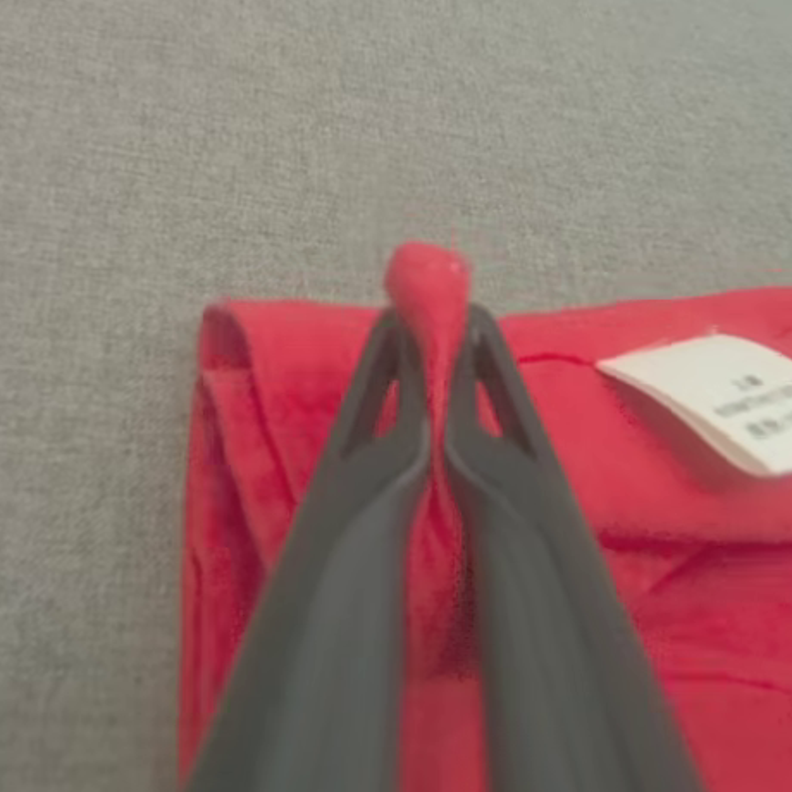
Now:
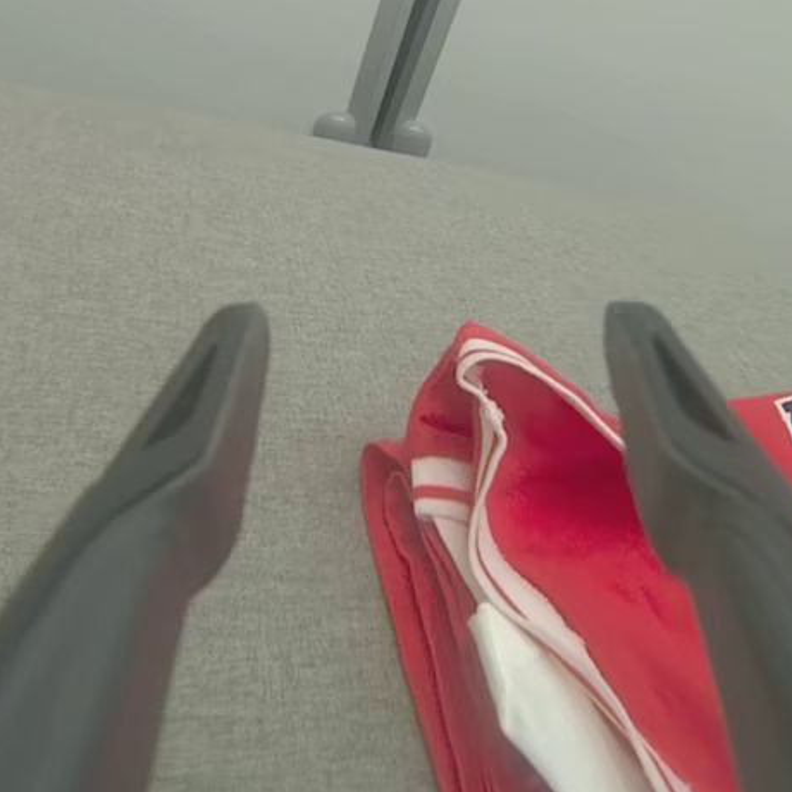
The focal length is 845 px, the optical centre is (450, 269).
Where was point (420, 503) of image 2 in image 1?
moved
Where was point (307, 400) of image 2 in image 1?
[648, 256]
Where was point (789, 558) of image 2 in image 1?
on the gripper
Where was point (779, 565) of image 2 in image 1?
on the gripper
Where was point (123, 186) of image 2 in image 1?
out of view
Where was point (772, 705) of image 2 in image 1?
on the gripper
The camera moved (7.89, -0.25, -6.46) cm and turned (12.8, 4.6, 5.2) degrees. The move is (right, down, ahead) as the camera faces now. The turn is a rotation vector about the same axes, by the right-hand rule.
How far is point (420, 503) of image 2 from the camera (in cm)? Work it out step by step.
Match in image 1: it moved, so can't triangulate
Depth ≈ 22.2 cm
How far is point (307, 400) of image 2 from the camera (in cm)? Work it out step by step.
Match in image 1: (648, 256)
Lens distortion: small
With the camera's turn undone = (648, 256) rotated by (-12.8, -4.6, -5.2) degrees = (587, 431)
Disparity in x = 587 − 307 = 280 px
Pixels from centre = 587 − 450 = 137 px
Depth = (focal length × move right − pixels from centre × move ahead) ÷ disparity = (845 × 7.89 − 137 × (-6.46)) ÷ 280 = (6667.05 − (-885.02)) ÷ 280 = 7552.07 ÷ 280 = 27.0 cm
